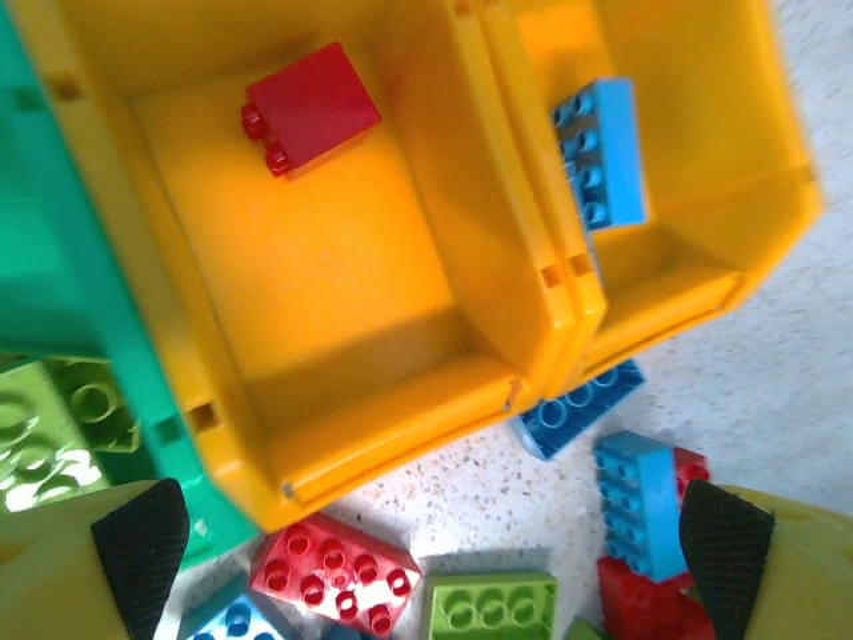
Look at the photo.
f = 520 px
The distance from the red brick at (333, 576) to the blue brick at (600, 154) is 210 mm.
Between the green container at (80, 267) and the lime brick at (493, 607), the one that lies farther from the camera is the lime brick.
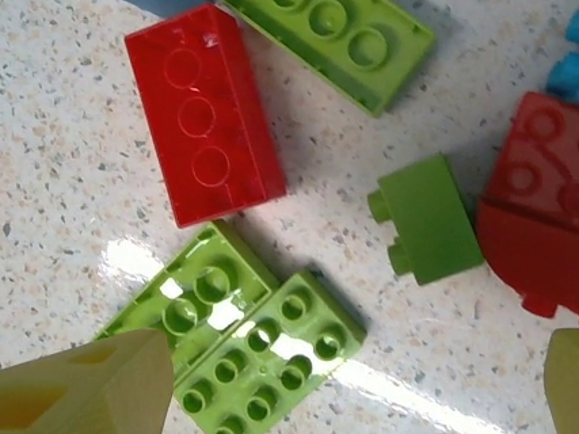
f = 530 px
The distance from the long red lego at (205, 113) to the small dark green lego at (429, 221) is 77 mm.
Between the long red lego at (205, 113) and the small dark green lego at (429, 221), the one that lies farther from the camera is the long red lego.
